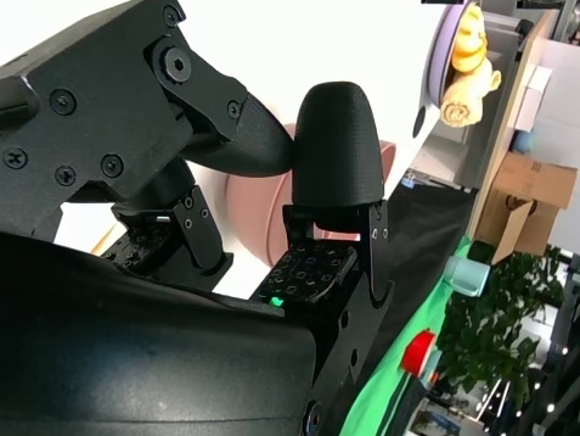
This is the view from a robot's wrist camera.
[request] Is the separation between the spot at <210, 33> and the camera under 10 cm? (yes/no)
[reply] no
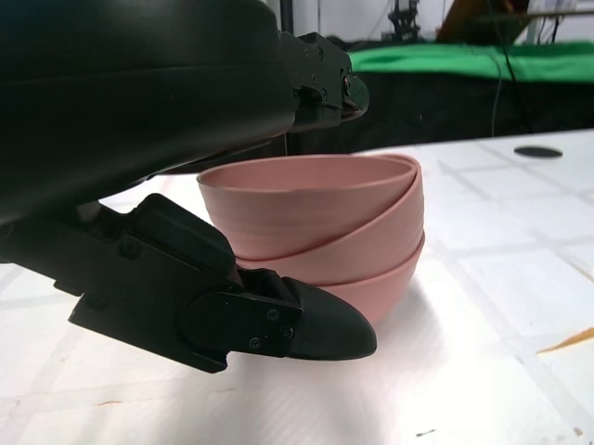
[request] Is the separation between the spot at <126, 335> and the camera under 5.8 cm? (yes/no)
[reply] no
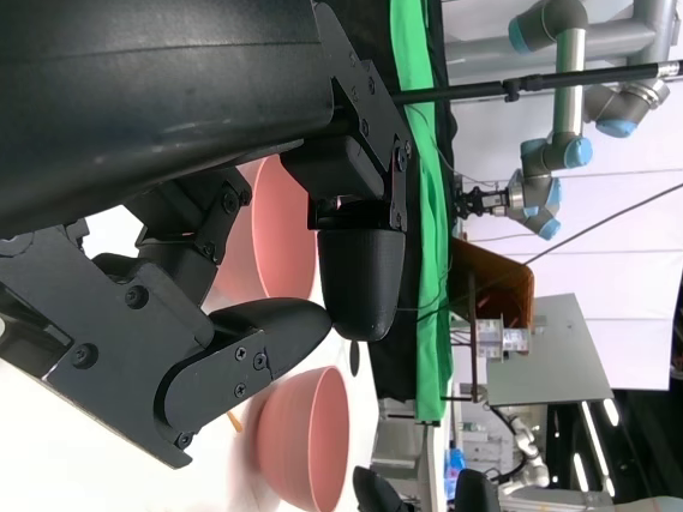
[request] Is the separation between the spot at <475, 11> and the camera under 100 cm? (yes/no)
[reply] no
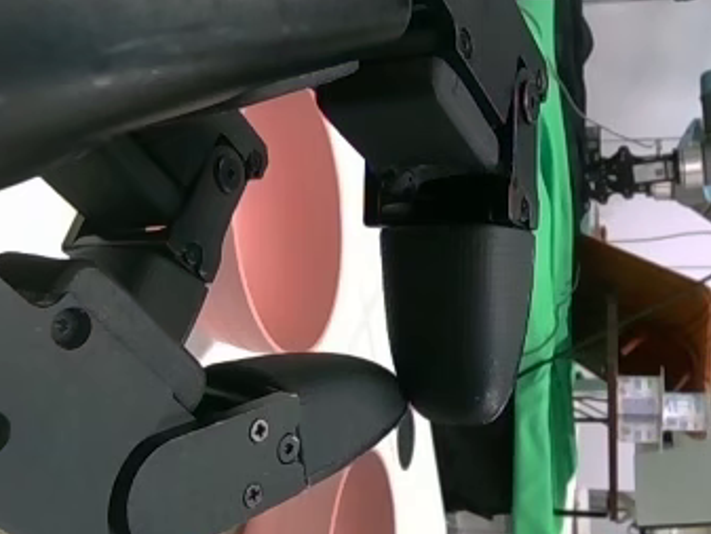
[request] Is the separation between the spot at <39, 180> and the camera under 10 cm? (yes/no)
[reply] no
